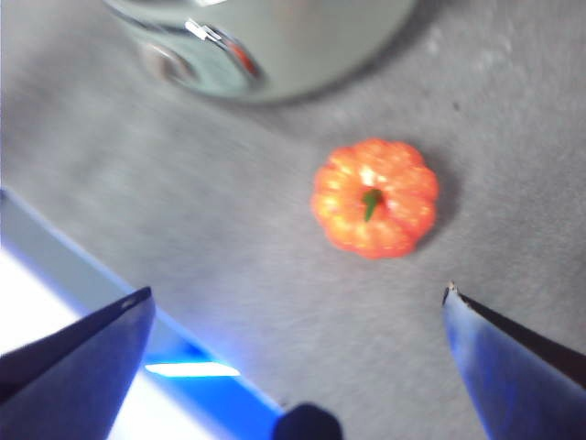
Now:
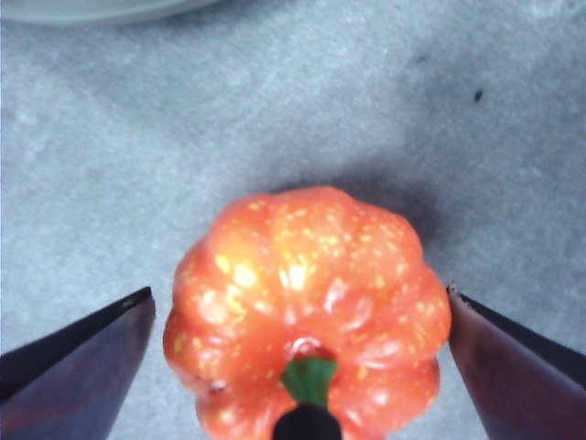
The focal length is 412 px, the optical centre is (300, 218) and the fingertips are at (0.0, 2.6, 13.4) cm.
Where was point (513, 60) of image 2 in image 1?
[471, 88]
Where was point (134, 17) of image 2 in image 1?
[295, 98]
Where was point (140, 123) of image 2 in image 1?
[298, 139]
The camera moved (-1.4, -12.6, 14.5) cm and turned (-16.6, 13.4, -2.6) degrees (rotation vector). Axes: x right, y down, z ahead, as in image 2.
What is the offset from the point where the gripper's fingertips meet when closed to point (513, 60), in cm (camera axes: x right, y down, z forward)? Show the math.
Match in image 1: (471, 88)
Lens distortion: small
Without the rotation = (471, 88) rotated by (16.6, -13.4, 2.6) degrees = (390, -38)
Disparity in x = 390 - 513 = -123 px
Pixels from centre = 390 - 300 = 90 px
Depth = (focal length * move right - pixels from centre * move ahead) / disparity = (412 * (-1.4) - 90 * 14.5) / (-123) = (-576.8 - 1305) / (-123) = -1881.8 / (-123) = 15.3 cm
Right of the camera = (x - centre x) * depth / focal length = (513 - 300) * 15.3 / 412 = 7.9 cm
Down from the camera = (y - centre y) * depth / focal length = (60 - 218) * 15.3 / 412 = -5.9 cm
Offset = (right, down, depth) - fingertips = (7.9, -5.9, 15.3) - (0.0, 2.6, 13.4) = (7.9, -8.5, 1.9) cm
Would the fingertips close on that exact spot? no
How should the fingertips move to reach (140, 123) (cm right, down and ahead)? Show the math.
Match in image 1: (298, 139)
Lens distortion: small
Without the rotation = (298, 139) rotated by (16.6, -13.4, 2.6) degrees = (201, -4)
Disparity in y = -4 - 123 = -127 px
Pixels from centre = -4 - 218 = -222 px
Depth = (focal length * move down - pixels from centre * move ahead) / disparity = (412 * (-12.6) - (-222) * 14.5) / (-127) = (-5191.2 - (-3219)) / (-127) = -1972.2 / (-127) = 15.5 cm
Right of the camera = (x - centre x) * depth / focal length = (140 - 300) * 15.5 / 412 = -6.0 cm
Down from the camera = (y - centre y) * depth / focal length = (123 - 218) * 15.5 / 412 = -3.6 cm
Offset = (right, down, depth) - fingertips = (-6.0, -3.6, 15.5) - (0.0, 2.6, 13.4) = (-6.0, -6.2, 2.1) cm
Would the fingertips close on that exact spot? no
